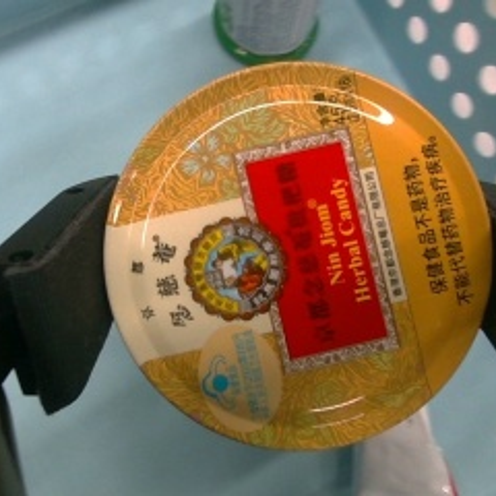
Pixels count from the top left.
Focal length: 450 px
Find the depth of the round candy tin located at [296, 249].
74 mm

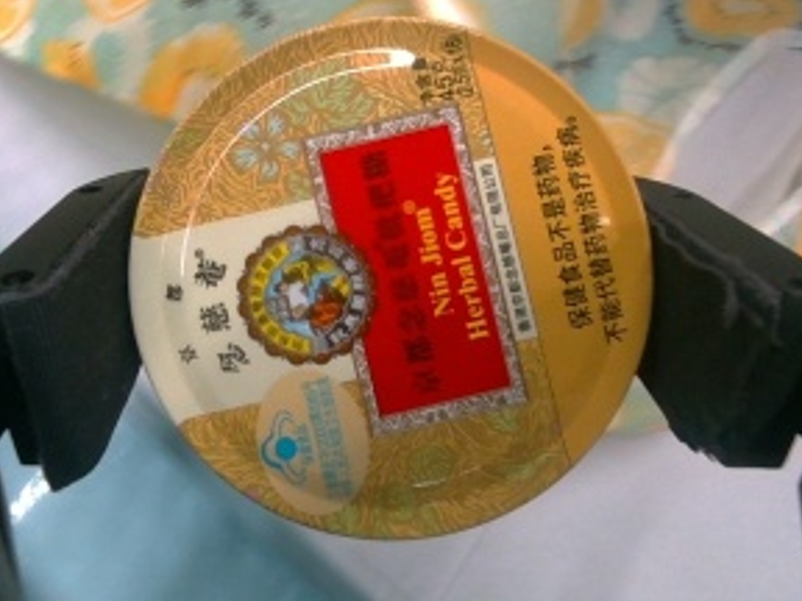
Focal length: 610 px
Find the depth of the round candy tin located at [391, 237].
74 mm

